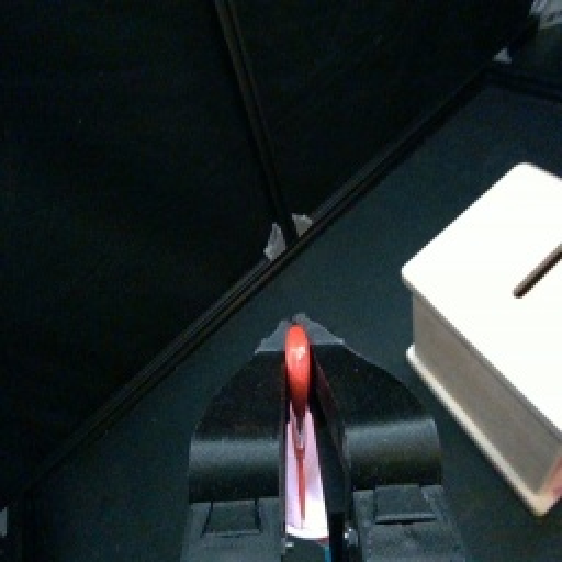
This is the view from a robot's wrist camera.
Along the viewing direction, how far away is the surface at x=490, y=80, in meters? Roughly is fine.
Depth: 0.57 meters.
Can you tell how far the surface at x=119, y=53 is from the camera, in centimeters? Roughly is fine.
33 centimeters, roughly.
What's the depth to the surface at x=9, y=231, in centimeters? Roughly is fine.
Looks like 33 centimeters.
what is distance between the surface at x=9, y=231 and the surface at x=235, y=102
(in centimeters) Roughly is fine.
Close to 26 centimeters.
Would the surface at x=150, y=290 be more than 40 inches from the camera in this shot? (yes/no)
No.
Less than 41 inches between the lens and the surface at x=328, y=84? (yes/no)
Yes.
